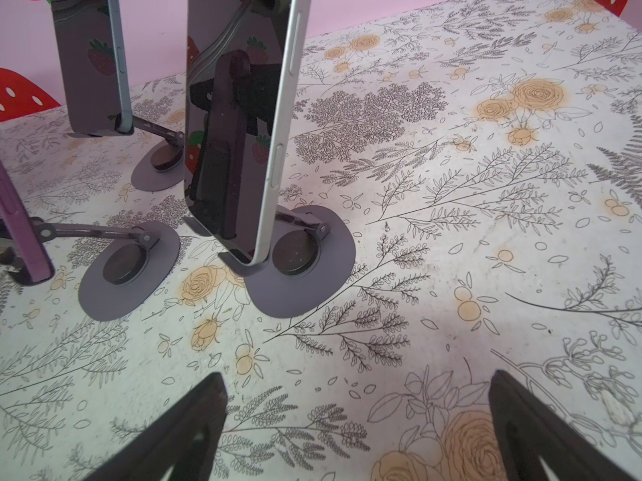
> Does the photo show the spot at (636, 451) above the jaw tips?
No.
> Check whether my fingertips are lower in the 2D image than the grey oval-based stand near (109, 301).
Yes.
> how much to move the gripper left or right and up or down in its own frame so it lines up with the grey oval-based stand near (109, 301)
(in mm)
Shift 192 millimetres to the left and 53 millimetres down.
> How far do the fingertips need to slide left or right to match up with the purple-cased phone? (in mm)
Looks like 184 millimetres to the left.
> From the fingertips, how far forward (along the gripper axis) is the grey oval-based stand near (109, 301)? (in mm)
106 millimetres more.
